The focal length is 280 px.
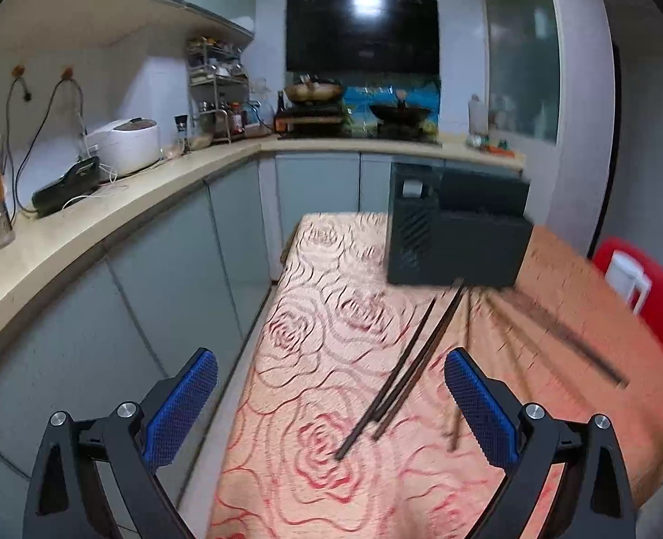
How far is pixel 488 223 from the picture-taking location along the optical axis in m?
0.32

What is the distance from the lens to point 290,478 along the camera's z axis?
0.17 m

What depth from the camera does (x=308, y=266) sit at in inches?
17.35

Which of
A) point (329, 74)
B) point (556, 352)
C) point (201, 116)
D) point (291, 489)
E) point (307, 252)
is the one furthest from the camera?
point (329, 74)

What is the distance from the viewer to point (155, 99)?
0.85 m

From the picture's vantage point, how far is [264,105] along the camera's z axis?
1479 mm

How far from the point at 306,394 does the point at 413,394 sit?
10.1 centimetres

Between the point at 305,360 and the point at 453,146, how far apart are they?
4.299 feet

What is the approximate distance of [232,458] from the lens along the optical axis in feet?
0.60

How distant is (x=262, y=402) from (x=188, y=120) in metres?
1.38

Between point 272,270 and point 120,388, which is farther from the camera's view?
point 272,270

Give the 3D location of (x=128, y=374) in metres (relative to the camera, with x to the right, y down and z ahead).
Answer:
(-0.431, 0.221, 0.456)

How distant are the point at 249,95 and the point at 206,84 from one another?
396mm

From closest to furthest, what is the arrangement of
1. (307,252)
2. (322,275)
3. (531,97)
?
(322,275), (307,252), (531,97)

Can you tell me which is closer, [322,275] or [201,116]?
[322,275]

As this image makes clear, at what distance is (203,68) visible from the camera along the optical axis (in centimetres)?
100.7

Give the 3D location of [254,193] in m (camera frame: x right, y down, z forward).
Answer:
(-0.334, -0.329, 1.165)

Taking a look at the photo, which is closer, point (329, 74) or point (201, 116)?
point (201, 116)

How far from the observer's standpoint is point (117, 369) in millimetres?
423

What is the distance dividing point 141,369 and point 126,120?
2.722 feet

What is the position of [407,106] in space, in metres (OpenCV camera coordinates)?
(0.339, -0.729, 1.083)

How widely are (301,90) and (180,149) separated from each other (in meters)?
0.61

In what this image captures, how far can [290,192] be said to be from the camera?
4.015 feet
